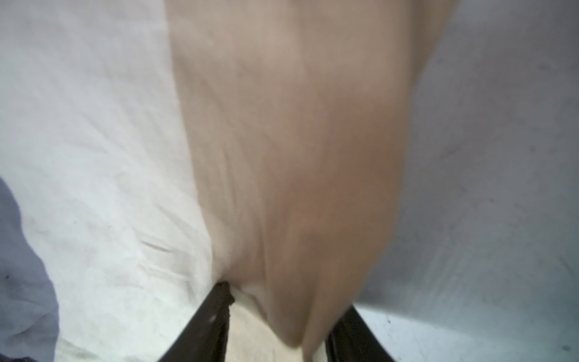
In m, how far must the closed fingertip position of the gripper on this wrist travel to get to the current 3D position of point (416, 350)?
0.068

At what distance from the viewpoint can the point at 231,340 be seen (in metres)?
0.111

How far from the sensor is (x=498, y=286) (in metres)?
0.077

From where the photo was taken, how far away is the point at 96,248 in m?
0.098

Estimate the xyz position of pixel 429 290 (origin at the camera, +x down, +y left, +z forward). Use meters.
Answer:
(0.042, -0.061, 0.084)

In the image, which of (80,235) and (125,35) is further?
(80,235)

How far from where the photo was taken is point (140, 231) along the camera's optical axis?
8.9 cm

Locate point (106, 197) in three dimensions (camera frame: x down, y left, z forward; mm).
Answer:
(7, 74, 86)

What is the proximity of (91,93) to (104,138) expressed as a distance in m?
0.015

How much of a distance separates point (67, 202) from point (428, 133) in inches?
5.87

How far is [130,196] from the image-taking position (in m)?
0.083

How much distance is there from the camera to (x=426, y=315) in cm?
8.9

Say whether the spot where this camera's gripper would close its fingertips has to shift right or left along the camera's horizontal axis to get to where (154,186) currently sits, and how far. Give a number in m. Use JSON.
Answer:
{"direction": "left", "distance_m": 0.050}

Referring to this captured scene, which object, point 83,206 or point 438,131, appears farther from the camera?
point 83,206

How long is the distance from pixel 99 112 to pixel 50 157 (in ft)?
0.124

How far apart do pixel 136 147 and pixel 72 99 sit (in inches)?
1.12

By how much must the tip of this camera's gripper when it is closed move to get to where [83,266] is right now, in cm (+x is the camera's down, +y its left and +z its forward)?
(-0.9, 10.5, 1.1)

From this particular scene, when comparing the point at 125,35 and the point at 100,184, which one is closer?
the point at 125,35

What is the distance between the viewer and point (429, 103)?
2.46 inches

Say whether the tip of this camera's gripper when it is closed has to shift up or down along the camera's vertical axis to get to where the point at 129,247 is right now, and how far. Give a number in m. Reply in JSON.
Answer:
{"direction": "up", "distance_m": 0.022}

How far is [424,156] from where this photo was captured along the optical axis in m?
0.067

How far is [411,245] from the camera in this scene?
7.9 cm

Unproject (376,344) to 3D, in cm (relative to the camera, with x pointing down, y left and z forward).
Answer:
(4.7, -2.9, 6.2)

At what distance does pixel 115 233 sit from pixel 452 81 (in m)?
0.139

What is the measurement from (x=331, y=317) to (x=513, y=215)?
69 millimetres
